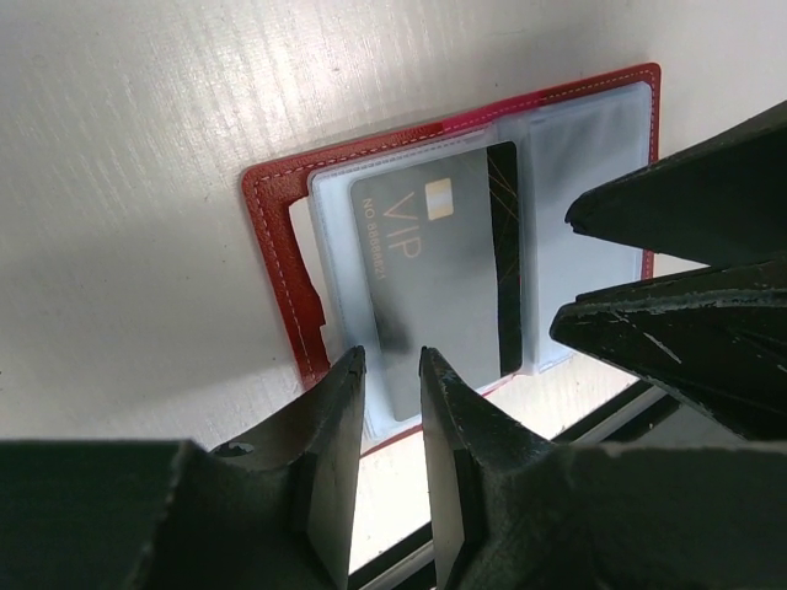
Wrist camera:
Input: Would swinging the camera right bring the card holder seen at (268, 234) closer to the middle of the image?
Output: No.
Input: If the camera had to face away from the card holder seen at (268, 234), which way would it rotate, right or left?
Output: Right.
